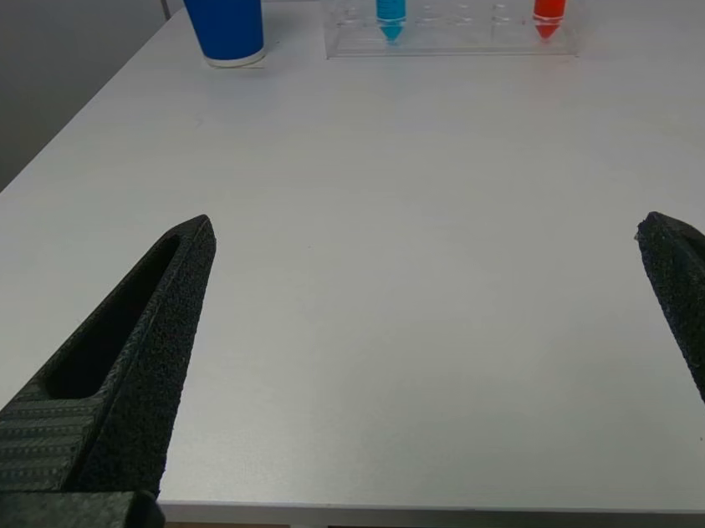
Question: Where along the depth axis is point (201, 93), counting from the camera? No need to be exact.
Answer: Roughly 19 in.

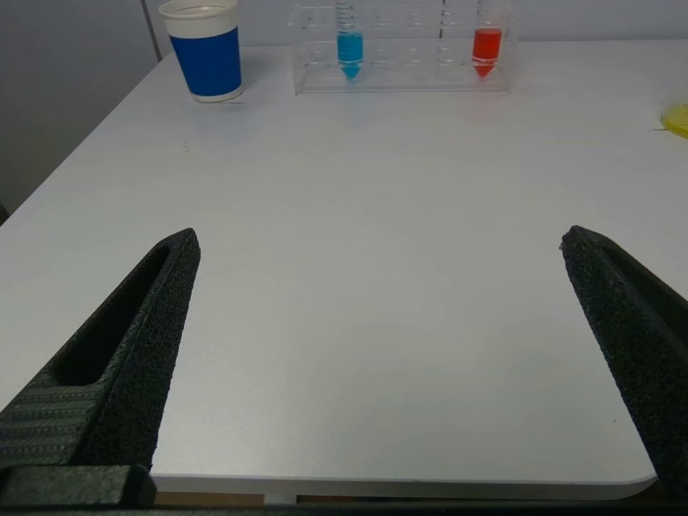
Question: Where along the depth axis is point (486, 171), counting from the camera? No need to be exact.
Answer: Roughly 15 in.

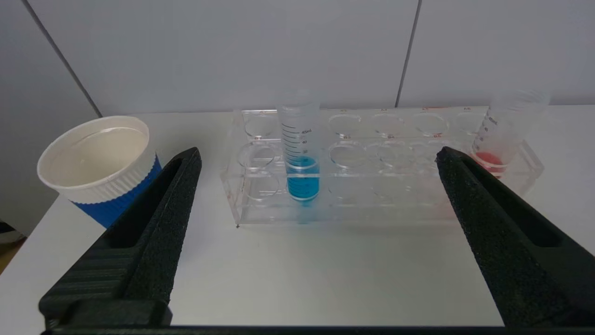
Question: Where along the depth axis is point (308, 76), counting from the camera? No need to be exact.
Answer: Roughly 15 in.

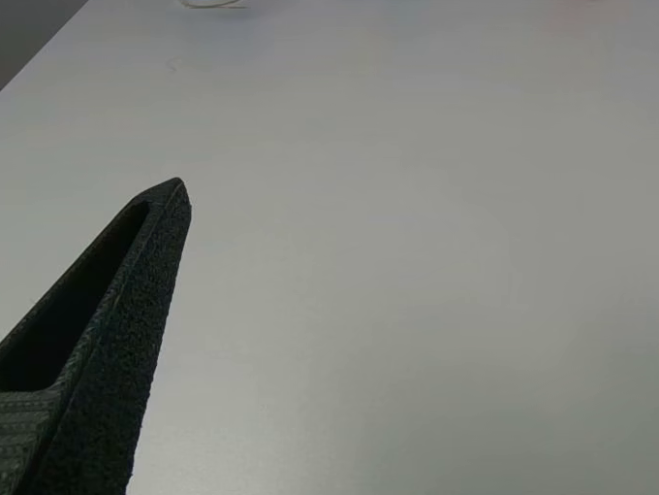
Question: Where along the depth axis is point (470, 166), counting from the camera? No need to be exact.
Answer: Roughly 13 in.

